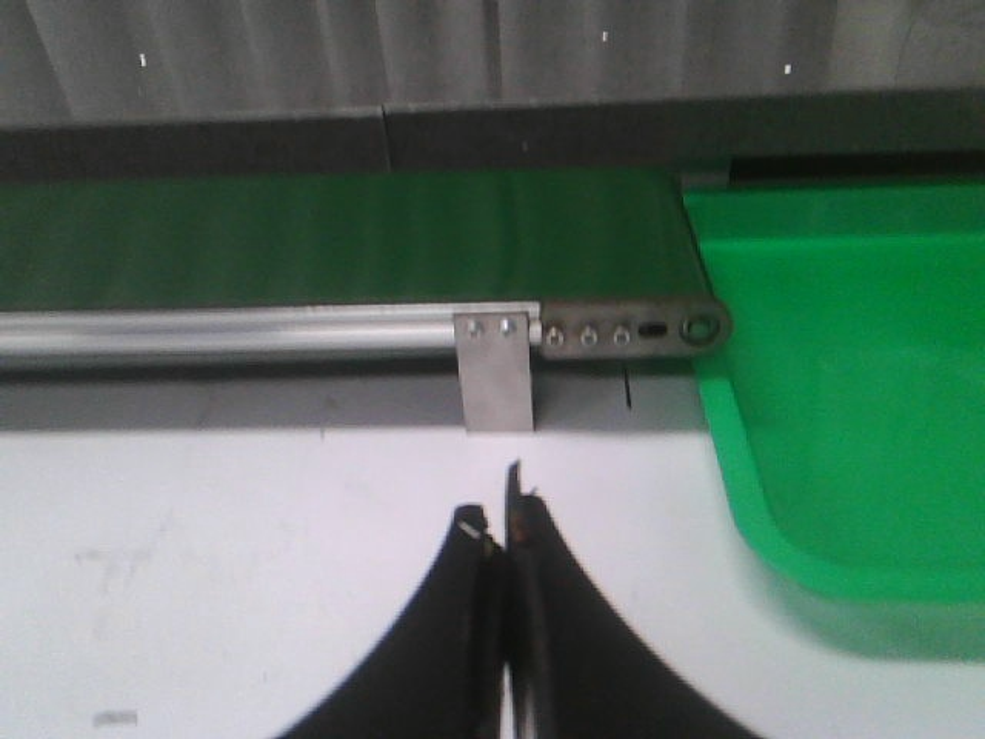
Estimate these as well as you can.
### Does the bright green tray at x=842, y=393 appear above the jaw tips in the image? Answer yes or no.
yes

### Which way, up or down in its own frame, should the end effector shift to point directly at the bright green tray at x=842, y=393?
down

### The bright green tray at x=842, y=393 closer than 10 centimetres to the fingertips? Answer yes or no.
no

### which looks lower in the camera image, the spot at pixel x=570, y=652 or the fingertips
the spot at pixel x=570, y=652

